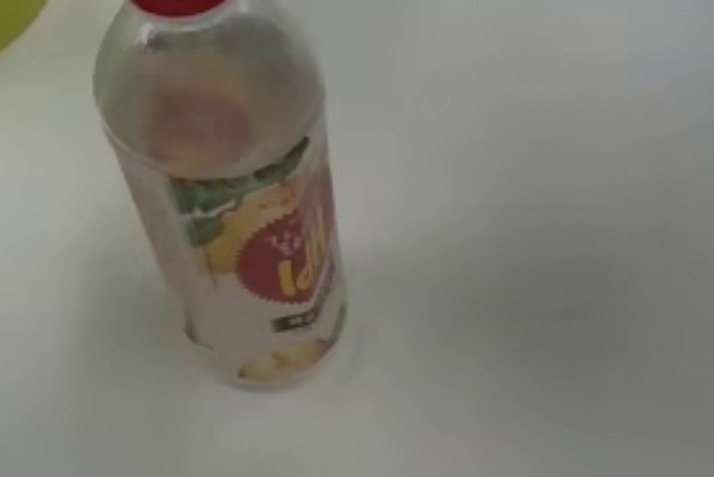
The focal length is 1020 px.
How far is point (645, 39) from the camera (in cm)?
50.6
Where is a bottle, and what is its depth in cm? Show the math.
Position in the image: (220, 127)
Edge pixels: (121, 163), (320, 84)
Size in pixels = sqrt((320 - 121)**2 + (163 - 84)**2) = 214 px
Actual size ~ 6.3 cm
Distance = focal length * actual size / size in pixels = 1020 * 6.3 / 214 = 30.0 cm
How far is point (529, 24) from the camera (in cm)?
51.1
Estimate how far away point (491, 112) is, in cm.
48.4
